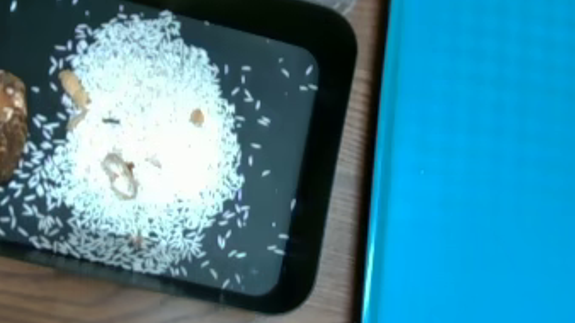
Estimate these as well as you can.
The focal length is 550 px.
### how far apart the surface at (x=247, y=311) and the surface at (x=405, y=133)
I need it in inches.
6.2

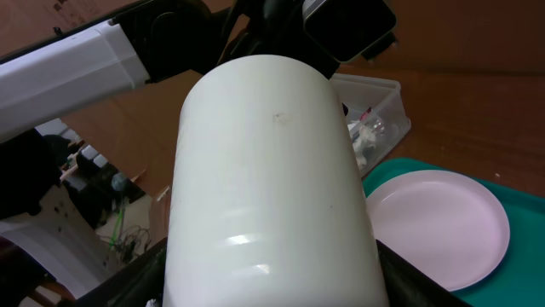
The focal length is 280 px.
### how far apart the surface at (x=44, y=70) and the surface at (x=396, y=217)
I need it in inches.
17.7

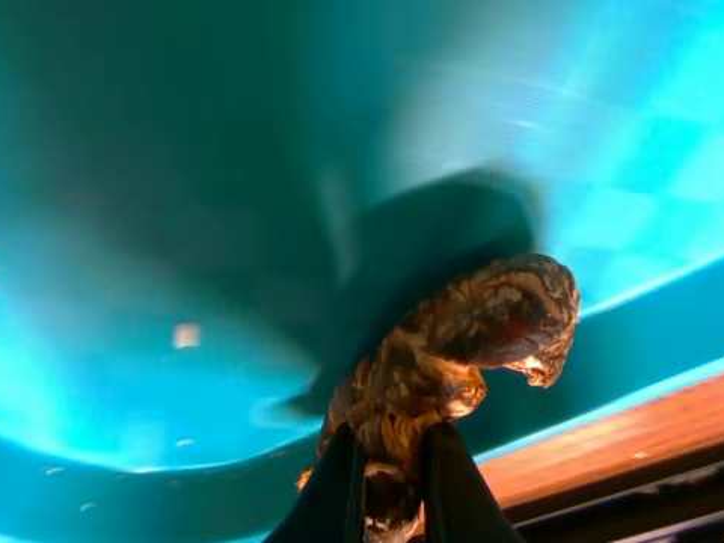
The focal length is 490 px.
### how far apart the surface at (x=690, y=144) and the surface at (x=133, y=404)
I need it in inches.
4.4

